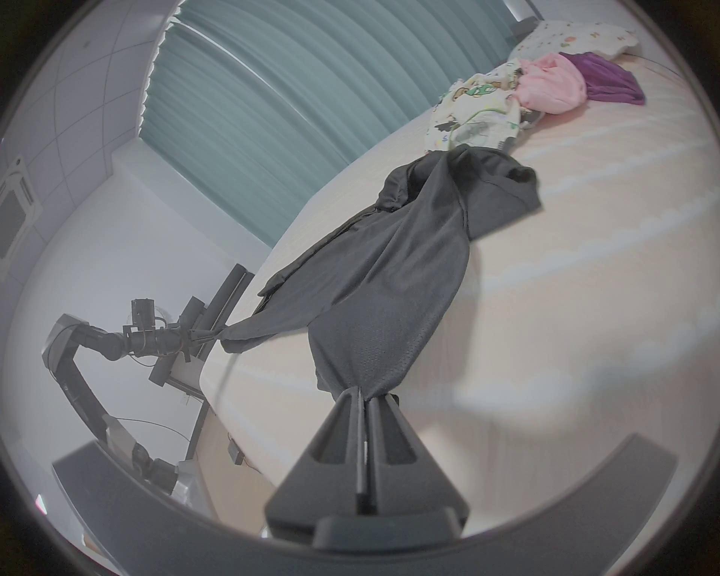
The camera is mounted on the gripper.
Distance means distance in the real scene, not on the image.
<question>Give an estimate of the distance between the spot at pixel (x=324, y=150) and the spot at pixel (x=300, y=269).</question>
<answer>1497 millimetres</answer>
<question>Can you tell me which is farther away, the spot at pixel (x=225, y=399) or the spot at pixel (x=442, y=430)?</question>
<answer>The spot at pixel (x=225, y=399)</answer>
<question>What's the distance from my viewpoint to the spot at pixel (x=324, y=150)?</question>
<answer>1411 millimetres</answer>
